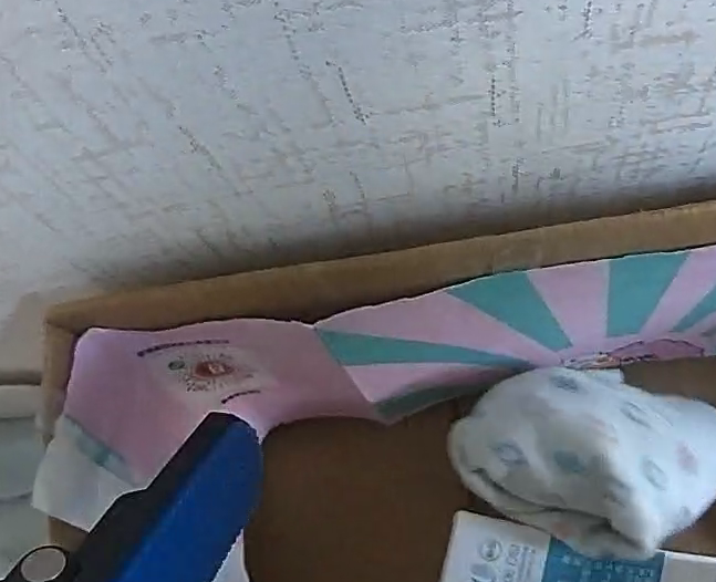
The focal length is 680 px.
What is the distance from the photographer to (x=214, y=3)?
0.379ft

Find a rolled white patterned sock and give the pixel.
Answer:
(605, 460)

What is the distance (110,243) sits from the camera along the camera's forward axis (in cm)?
16.4

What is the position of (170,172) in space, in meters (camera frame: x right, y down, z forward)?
(-0.044, -0.026, 0.150)

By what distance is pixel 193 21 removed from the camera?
117 mm

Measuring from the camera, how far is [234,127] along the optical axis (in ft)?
0.473

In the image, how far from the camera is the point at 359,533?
0.710 ft

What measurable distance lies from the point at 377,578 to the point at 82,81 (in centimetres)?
17.0

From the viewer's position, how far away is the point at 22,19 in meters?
0.102

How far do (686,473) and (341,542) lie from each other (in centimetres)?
11.4

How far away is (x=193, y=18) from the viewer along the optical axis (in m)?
0.117

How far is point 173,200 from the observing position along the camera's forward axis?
0.522 ft

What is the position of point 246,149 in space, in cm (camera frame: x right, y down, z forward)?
(-2.6, -3.1, 15.1)

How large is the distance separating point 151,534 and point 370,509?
0.143 meters
